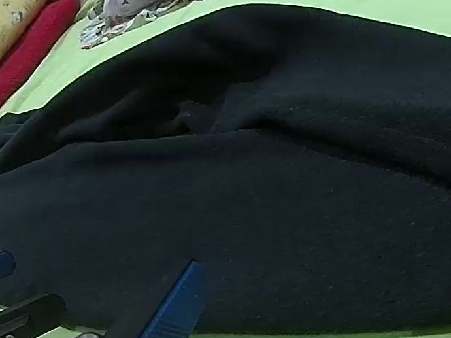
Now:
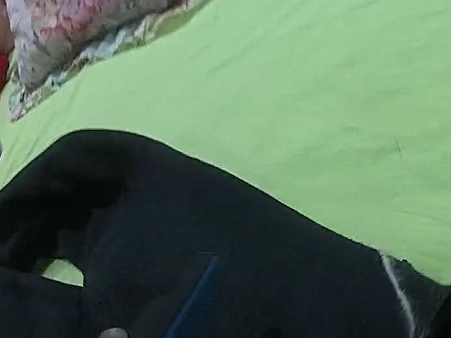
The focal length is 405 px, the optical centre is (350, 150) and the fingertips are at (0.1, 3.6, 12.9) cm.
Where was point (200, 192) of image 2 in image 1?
[395, 46]
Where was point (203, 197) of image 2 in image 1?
[398, 48]
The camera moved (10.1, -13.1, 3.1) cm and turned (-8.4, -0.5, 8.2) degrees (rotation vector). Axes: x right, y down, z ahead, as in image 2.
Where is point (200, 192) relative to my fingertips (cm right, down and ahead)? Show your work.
Match in image 1: (395, 46)
Lens distortion: small
Corrected for the turn = (395, 46) rotated by (8.4, 0.5, -8.2) degrees = (380, -26)
Parallax in y = -26 - 192 = -218 px
Pixels from centre = -26 - 150 = -176 px
Depth = (focal length * move down - pixels from centre * move ahead) / parallax = (405 * (-13.1) - (-176) * 3.1) / (-218) = (-5305.5 - (-545.6)) / (-218) = -4759.9 / (-218) = 21.8 cm
Right of the camera ~ -8.5 cm
Down from the camera ~ 2.4 cm
Offset = (right, down, depth) - fingertips = (-8.5, 2.4, 21.8) - (0.1, 3.6, 12.9) = (-8.6, -1.2, 8.9) cm
Between the fingers? no
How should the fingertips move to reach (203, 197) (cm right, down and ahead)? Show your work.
Match in image 1: (398, 48)
Lens distortion: small
Corrected for the turn = (398, 48) rotated by (8.4, 0.5, -8.2) degrees = (384, -25)
Parallax in y = -25 - 197 = -222 px
Pixels from centre = -25 - 150 = -175 px
Depth = (focal length * move down - pixels from centre * move ahead) / parallax = (405 * (-13.1) - (-175) * 3.1) / (-222) = (-5305.5 - (-542.5)) / (-222) = -4763 / (-222) = 21.5 cm
Right of the camera ~ -8.2 cm
Down from the camera ~ 2.7 cm
Offset = (right, down, depth) - fingertips = (-8.2, 2.7, 21.5) - (0.1, 3.6, 12.9) = (-8.3, -0.9, 8.6) cm
Between the fingers? no
